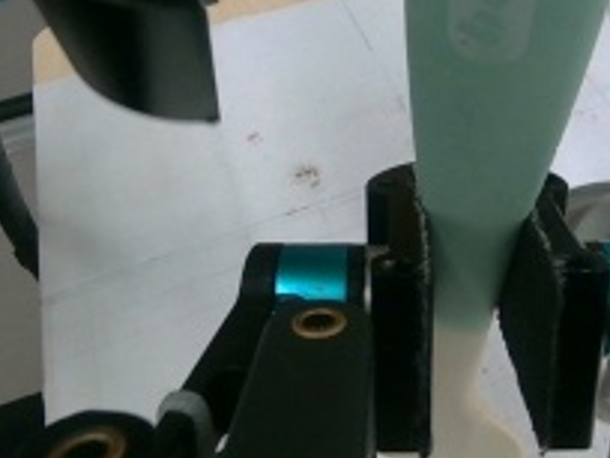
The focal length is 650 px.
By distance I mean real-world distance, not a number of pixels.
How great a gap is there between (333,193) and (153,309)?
12.4 cm

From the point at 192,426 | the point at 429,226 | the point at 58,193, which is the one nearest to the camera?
the point at 192,426

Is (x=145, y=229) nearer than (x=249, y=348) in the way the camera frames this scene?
No

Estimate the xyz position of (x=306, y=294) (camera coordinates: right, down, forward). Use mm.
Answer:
(0, 8, 82)

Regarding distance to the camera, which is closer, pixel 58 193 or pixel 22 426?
pixel 58 193

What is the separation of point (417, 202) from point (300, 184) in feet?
1.066

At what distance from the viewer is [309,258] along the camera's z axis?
8.5cm

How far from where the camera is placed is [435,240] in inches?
3.53

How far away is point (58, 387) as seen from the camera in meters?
0.365

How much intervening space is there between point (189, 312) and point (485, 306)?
29.3 centimetres

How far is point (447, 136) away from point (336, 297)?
0.024 m

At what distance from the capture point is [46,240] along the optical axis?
0.424 m

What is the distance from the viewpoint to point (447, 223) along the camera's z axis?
86 mm

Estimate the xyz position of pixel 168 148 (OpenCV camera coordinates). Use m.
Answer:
(-0.090, -0.055, 0.452)

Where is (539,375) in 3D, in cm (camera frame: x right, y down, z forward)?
(3.0, 1.9, 8.2)

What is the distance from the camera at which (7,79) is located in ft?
4.967

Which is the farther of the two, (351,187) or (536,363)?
(351,187)

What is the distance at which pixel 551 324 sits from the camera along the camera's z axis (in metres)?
0.077

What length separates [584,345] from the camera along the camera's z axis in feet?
0.249

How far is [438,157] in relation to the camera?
79 mm

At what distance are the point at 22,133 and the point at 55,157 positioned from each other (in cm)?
102.5

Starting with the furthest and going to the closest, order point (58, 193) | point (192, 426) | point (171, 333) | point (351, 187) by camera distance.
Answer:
point (58, 193), point (351, 187), point (171, 333), point (192, 426)

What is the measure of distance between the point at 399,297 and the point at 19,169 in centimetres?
138.8
